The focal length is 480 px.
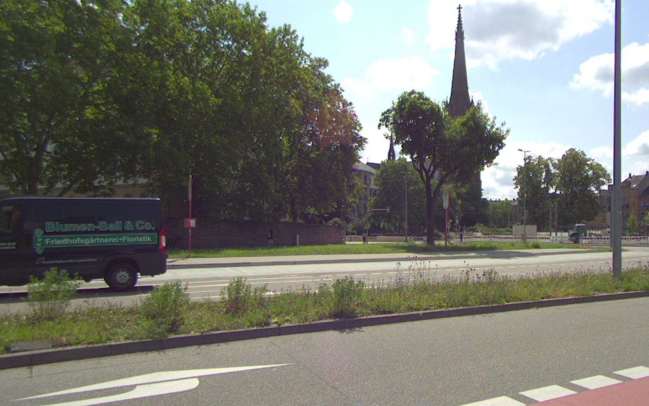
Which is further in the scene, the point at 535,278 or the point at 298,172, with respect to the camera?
the point at 298,172

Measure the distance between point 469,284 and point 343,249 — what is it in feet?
53.3

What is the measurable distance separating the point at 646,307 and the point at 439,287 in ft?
12.2

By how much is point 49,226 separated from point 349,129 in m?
36.9

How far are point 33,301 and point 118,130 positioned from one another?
21644mm

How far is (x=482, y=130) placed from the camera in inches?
1301

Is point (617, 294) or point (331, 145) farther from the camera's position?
point (331, 145)

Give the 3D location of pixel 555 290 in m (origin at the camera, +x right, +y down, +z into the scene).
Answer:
(4.76, 1.72, 9.49)

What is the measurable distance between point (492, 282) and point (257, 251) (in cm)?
1575

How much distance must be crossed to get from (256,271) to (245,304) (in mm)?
9487

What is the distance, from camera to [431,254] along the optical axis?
24335mm

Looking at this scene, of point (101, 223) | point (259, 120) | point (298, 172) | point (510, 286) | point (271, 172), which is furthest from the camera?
point (271, 172)

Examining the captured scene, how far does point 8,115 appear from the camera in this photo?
26.9 metres

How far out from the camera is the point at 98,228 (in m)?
11.4

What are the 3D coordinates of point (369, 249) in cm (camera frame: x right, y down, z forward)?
(250, 244, 2597)

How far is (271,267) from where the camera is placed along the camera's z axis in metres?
18.2

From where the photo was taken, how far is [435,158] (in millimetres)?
33837

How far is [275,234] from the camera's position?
151ft

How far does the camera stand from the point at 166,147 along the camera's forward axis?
29.5 meters

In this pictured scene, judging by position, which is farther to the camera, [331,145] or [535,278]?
[331,145]

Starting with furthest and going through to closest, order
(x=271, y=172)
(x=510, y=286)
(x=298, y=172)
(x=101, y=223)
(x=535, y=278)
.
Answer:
1. (x=271, y=172)
2. (x=298, y=172)
3. (x=101, y=223)
4. (x=535, y=278)
5. (x=510, y=286)

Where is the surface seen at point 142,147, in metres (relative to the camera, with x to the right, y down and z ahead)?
(-9.70, -2.83, 26.29)

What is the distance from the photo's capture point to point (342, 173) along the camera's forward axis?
2059 inches
